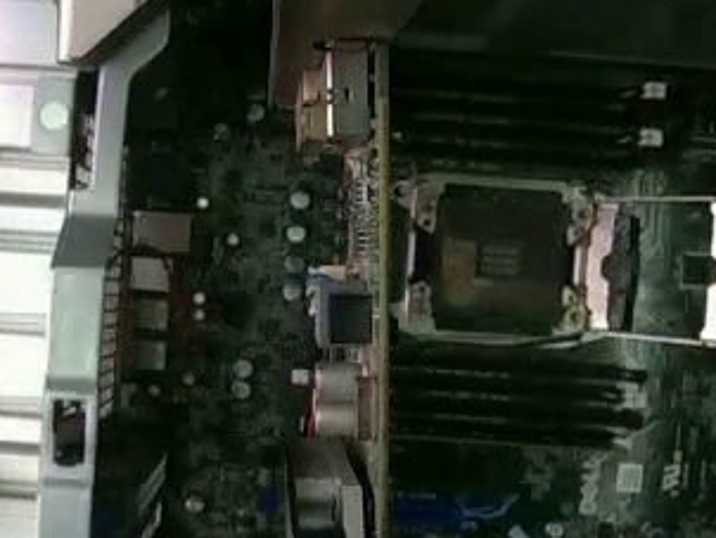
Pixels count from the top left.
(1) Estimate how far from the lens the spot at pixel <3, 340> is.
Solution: The camera's distance to the spot at pixel <3, 340> comes out to 17.1 in.
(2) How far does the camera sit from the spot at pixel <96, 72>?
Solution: The spot at pixel <96, 72> appears at a camera distance of 11.3 in.
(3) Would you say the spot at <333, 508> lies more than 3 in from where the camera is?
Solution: yep
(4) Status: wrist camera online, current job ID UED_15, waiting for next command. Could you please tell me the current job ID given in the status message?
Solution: UED_15
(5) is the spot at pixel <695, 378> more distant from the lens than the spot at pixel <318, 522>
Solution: yep
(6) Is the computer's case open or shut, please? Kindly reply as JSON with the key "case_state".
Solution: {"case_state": "open"}
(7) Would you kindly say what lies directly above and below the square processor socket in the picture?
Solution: Rows of long, dark slots lie above and below the processor socket.
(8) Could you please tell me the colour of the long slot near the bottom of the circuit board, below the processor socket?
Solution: Blue
